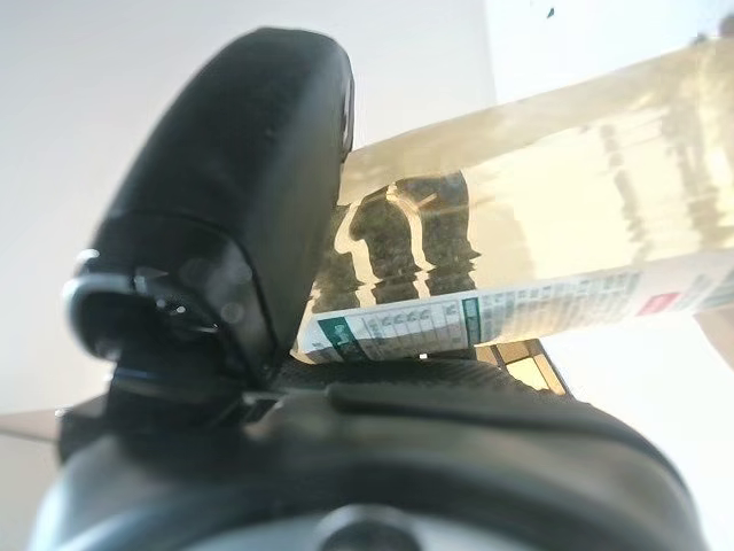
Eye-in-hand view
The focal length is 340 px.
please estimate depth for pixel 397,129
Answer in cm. The camera is 25.0 cm from pixel 397,129.
